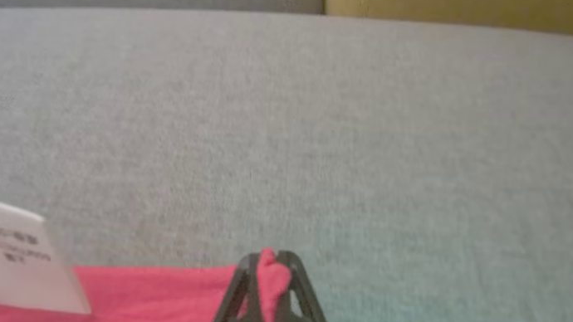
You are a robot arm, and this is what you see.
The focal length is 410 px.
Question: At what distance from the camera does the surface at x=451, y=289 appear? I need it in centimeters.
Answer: About 13.3 cm from the camera.

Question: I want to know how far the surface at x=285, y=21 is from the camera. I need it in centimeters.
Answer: Approximately 25.4 cm.

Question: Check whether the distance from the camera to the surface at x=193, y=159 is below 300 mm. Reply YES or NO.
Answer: YES.

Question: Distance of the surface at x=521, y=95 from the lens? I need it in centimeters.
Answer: Maybe 21.1 cm.

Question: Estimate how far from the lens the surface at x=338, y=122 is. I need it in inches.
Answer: 7.3 in.

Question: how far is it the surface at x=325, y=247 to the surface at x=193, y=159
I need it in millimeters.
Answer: That's roughly 64 mm.

